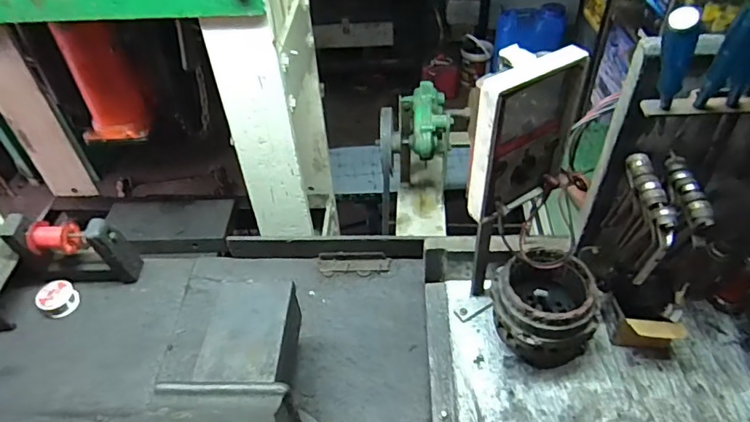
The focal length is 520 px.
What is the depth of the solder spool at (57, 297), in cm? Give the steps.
Edge pixels: (34, 299), (80, 299)
True size ≈ 7.8 cm
Size in pixels = 80 - 34 = 46 px
Depth = focal length × true size / size in pixels = 520 × 7.8 / 46 = 88.2 cm
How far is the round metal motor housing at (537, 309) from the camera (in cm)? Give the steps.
Edge pixels: (543, 248), (543, 369)
True size ≈ 16.6 cm
Size in pixels = 369 - 248 = 121 px
Depth = focal length × true size / size in pixels = 520 × 16.6 / 121 = 71.3 cm
